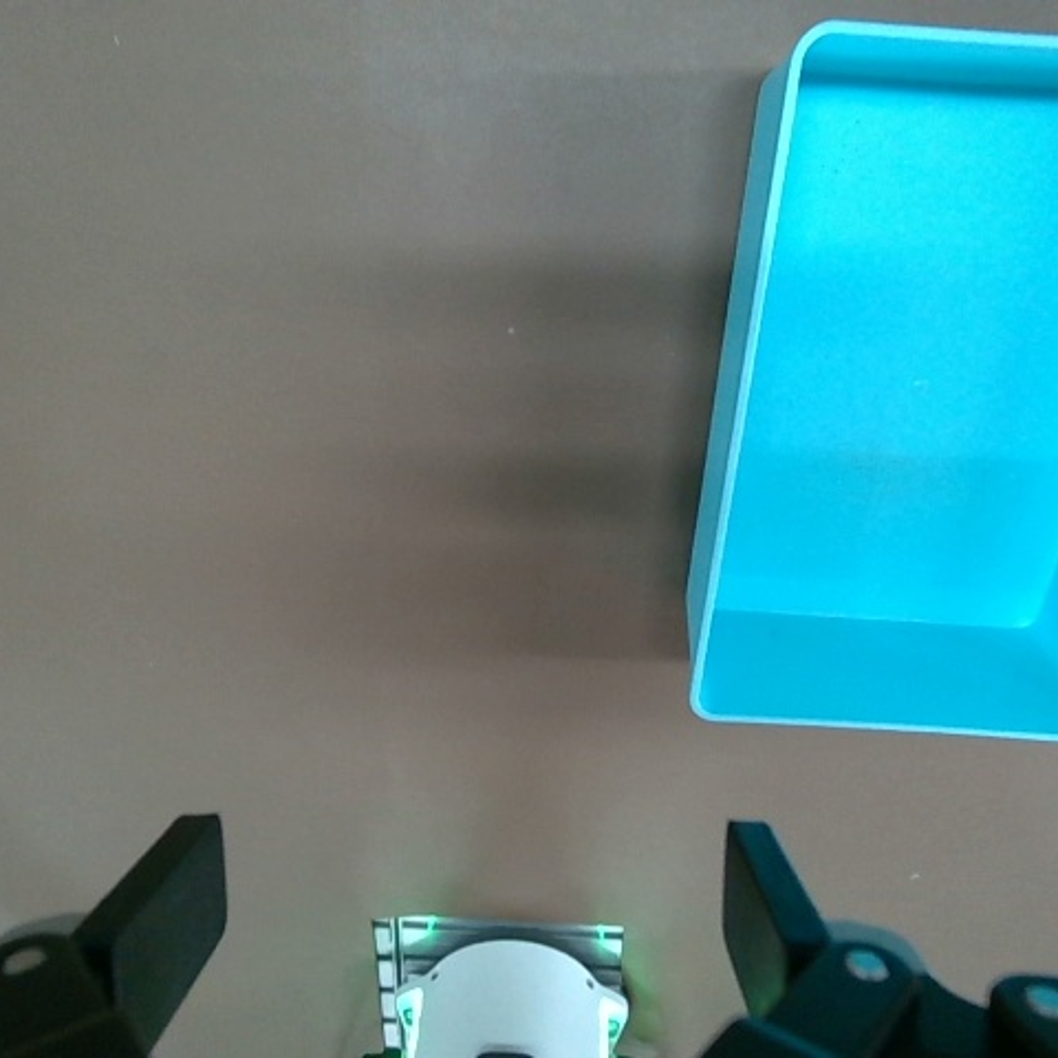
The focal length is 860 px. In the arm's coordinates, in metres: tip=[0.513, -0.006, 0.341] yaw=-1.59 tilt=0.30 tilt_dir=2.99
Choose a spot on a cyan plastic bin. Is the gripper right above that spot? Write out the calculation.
Cyan plastic bin: pixel (970, 497)
Spot straight below the gripper: (536, 390)
Gap right in the picture: about 0.254 m
Gap up in the picture: about -0.063 m
Picture right, in the arm's axes = (cos(yaw), sin(yaw)) = (cos(-1.59), sin(-1.59)) = (-0.019, -1.000)
Picture up, in the arm's axes = (-sin(yaw), cos(yaw)) = (1.000, -0.019)
Move = gap right * picture right + gap up * picture up = 0.254 * (-0.019, -1.000) + (-0.063) * (1.000, -0.019) = (-0.068, -0.253) m
Goal = tip + move = (0.513, -0.006) + (-0.068, -0.253) = (0.445, -0.259) m
Length of the move = sqrt((-0.068)^2 + (-0.253)^2) = 0.262 m
Lined up (within 0.02 m)? 0.262 >= 0.02, so no
